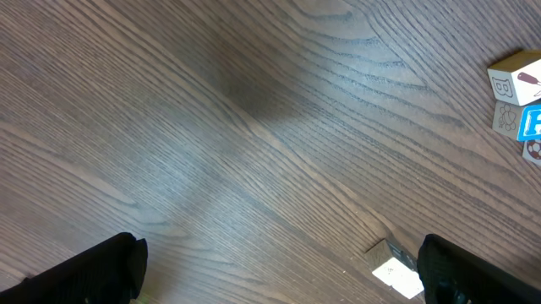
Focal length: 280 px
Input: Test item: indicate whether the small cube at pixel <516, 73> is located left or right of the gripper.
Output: Right
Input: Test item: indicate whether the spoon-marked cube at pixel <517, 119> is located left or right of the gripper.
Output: Right
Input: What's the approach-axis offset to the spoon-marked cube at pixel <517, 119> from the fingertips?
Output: 5.5 inches
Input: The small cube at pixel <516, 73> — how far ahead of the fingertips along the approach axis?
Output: 5.6 inches
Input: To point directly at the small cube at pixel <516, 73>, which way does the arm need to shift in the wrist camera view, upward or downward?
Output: Up
